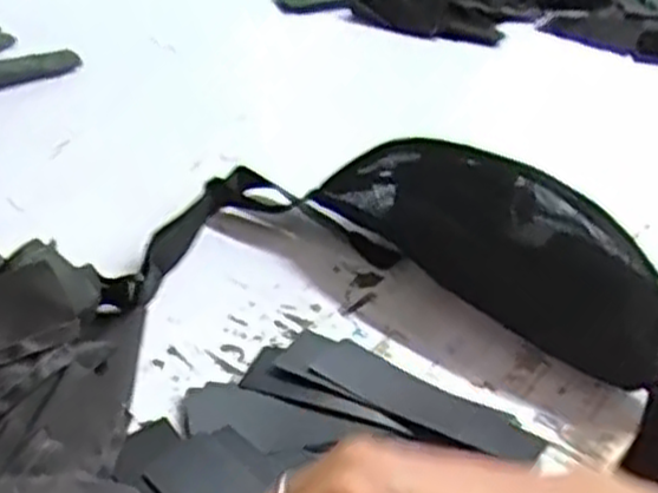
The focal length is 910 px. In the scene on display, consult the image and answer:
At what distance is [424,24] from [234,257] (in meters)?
0.47

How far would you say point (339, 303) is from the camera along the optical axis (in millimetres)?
652

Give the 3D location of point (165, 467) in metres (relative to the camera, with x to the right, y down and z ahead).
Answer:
(-0.091, 0.124, 0.509)

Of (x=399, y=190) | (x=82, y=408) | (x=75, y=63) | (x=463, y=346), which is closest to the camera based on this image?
(x=82, y=408)

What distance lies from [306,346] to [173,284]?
11.7 centimetres

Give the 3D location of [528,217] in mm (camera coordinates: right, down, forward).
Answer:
(140, -20, 639)

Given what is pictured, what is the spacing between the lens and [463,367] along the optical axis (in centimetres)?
61.6

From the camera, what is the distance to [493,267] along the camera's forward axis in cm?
66.3

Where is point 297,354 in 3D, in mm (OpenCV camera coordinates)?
(-21, 70, 590)

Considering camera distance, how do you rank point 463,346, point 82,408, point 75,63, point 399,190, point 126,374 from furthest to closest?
point 75,63 > point 399,190 > point 463,346 > point 126,374 > point 82,408

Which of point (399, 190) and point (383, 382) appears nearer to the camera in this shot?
point (383, 382)

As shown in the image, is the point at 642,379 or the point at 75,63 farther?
the point at 75,63

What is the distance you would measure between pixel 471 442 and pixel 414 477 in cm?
23.4

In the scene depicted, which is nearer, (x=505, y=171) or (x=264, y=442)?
(x=264, y=442)

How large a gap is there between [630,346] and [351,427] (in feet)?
0.62

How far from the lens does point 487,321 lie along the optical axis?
63.1 centimetres

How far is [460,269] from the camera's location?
68.1 centimetres

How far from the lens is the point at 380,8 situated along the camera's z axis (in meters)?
1.08

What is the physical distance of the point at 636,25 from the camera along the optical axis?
3.682 ft

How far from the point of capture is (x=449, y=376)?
60.0cm

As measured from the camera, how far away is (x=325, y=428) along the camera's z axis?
0.54 m

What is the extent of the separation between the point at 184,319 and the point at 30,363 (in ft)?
0.50

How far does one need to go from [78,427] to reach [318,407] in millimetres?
143
